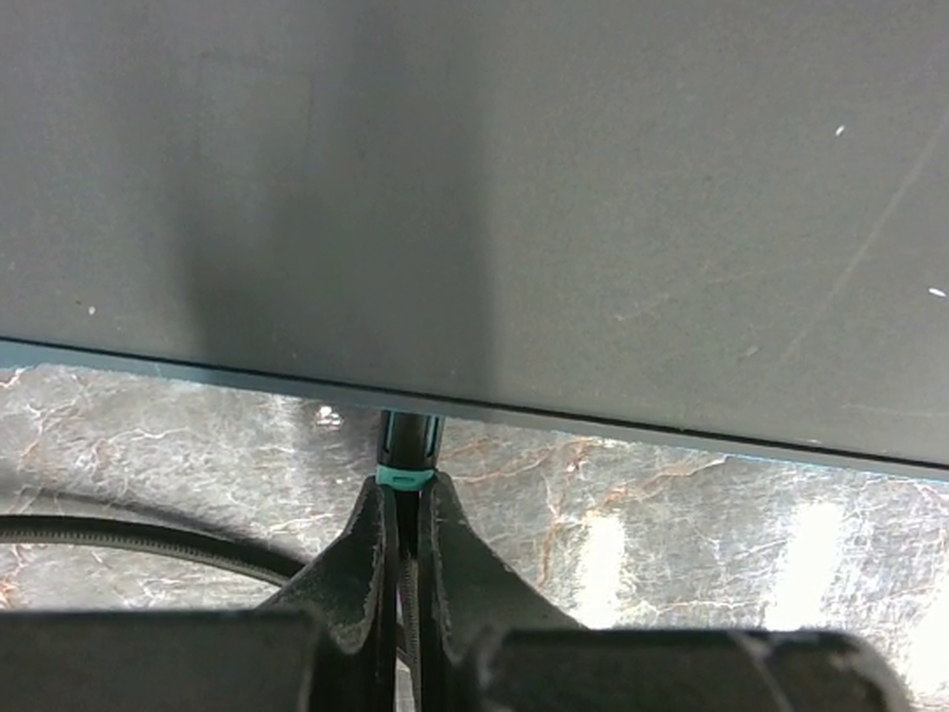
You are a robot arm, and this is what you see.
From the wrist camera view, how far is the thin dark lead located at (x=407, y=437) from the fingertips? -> 2.1 cm
